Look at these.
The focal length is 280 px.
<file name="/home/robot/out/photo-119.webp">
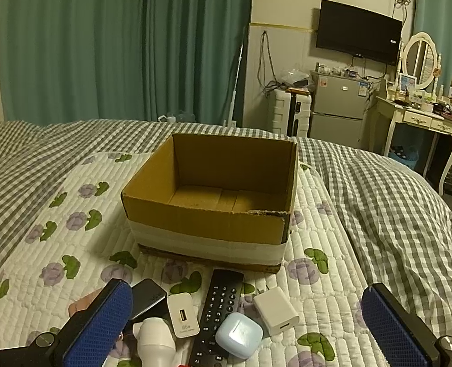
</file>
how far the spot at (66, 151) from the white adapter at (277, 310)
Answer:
0.607 meters.
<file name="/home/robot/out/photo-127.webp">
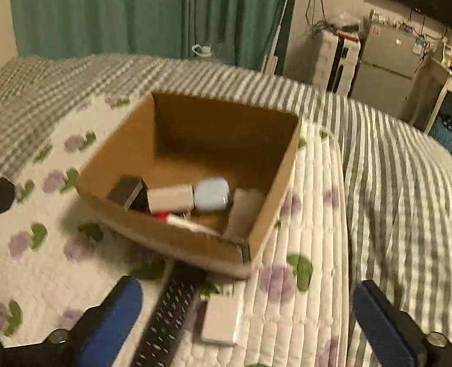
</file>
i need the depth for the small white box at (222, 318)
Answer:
0.263 meters.
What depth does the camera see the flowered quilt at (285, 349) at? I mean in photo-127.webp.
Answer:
0.243 meters.
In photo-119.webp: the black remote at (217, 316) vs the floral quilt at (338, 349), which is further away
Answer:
The black remote.
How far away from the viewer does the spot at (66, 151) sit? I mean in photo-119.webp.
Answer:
0.611 meters.
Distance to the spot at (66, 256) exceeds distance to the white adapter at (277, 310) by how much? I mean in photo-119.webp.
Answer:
0.063 meters.
